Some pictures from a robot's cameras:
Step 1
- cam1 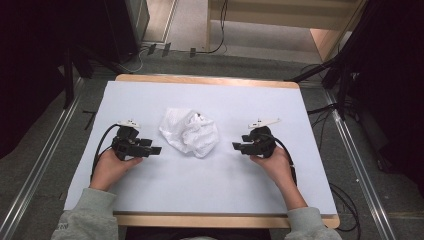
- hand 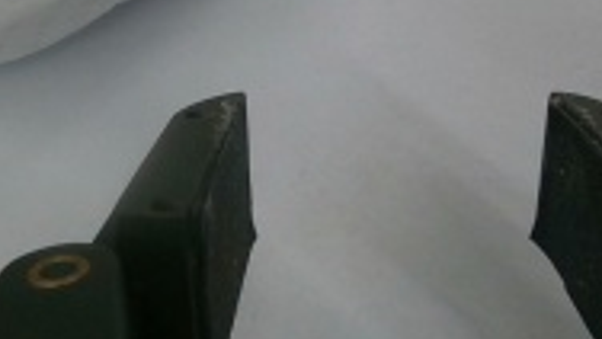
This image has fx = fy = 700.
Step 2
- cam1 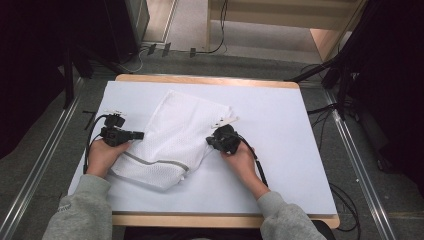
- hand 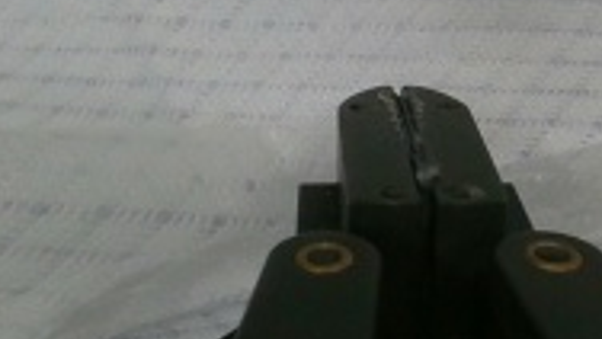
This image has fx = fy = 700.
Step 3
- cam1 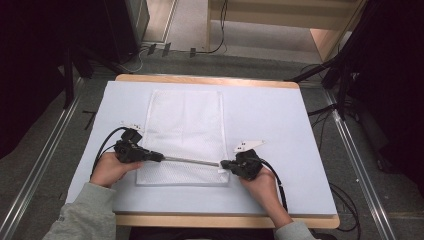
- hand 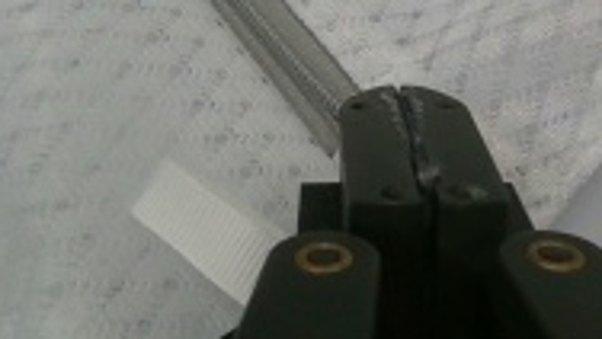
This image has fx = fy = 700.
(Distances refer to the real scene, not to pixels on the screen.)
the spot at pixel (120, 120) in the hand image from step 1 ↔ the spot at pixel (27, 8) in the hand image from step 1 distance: 3.2 centimetres
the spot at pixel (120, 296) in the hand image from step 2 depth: 10.4 centimetres
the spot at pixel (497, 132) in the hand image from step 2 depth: 10.9 centimetres
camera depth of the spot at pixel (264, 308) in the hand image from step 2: 6.5 centimetres
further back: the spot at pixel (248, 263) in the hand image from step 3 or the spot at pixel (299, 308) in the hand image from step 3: The spot at pixel (248, 263) in the hand image from step 3
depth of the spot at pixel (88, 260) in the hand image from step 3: 9.9 centimetres
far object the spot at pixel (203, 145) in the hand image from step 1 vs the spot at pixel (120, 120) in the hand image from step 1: The spot at pixel (120, 120) in the hand image from step 1
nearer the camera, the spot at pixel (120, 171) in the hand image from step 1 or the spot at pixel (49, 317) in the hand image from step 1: The spot at pixel (49, 317) in the hand image from step 1
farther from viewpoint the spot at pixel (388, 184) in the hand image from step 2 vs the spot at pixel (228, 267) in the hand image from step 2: The spot at pixel (228, 267) in the hand image from step 2
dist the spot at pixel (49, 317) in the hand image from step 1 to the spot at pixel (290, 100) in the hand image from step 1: 9.6 centimetres
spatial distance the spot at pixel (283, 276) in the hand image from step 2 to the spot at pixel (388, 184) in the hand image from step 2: 1.8 centimetres
